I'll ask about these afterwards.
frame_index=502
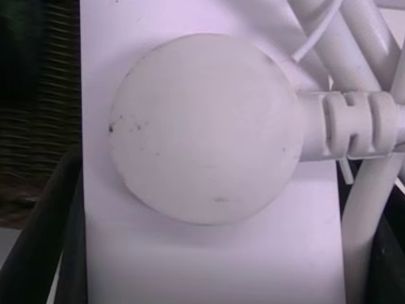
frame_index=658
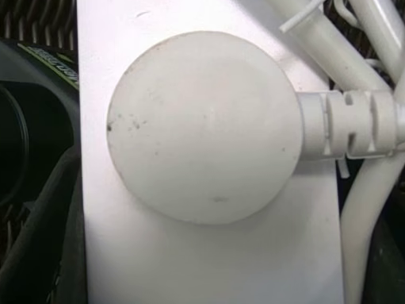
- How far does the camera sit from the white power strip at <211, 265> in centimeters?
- 10.1 centimetres
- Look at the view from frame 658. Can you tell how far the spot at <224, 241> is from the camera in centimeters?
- 10.1 centimetres
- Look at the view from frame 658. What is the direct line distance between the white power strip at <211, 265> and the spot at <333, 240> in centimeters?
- 2.5 centimetres
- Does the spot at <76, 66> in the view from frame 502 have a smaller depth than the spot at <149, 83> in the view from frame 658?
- no
